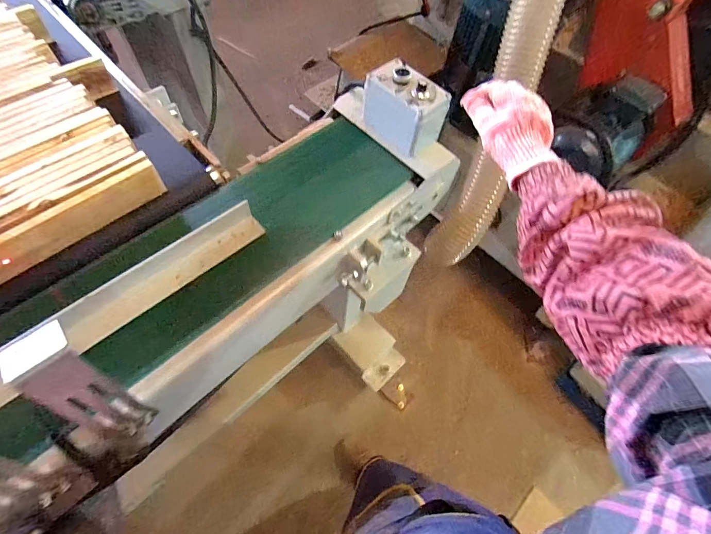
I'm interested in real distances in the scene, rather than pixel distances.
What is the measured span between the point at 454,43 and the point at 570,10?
43.9 centimetres

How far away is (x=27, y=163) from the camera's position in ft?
1.62

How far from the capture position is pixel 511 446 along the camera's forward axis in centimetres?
124.0

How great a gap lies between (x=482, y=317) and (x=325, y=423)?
0.74 meters

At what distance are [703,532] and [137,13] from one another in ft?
4.16

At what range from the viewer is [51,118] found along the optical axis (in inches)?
20.96

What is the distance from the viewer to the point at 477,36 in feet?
3.42

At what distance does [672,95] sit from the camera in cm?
100.2

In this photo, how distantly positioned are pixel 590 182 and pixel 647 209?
57 millimetres

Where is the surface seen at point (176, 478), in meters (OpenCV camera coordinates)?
(-0.556, 0.657, 1.103)

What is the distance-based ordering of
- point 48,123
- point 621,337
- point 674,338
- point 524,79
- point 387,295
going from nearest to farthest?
point 674,338 < point 621,337 < point 48,123 < point 387,295 < point 524,79

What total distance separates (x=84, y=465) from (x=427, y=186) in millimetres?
631

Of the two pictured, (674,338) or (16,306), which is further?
(16,306)

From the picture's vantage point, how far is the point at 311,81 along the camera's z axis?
2.11 m

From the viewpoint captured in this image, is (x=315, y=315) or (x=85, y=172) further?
(x=315, y=315)

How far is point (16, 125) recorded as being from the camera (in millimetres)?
524

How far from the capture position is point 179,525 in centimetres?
106.8

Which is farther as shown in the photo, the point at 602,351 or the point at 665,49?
the point at 665,49

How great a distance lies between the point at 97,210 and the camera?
0.48 metres

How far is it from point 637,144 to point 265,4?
7.031 ft

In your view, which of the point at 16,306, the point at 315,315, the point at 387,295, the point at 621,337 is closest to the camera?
the point at 621,337

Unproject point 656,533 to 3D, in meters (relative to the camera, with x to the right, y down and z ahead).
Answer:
(0.152, 0.134, 0.179)

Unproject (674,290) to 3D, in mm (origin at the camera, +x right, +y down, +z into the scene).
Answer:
(234, 17, 260)
